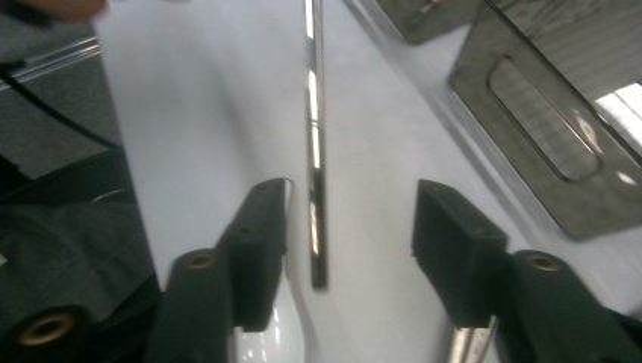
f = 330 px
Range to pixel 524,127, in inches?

8.0 in.

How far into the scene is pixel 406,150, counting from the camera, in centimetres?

23.9 cm.

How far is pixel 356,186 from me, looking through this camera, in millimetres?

229 mm.

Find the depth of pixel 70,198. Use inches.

14.8 in.

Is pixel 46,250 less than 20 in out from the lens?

Yes.

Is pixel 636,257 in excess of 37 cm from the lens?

No.

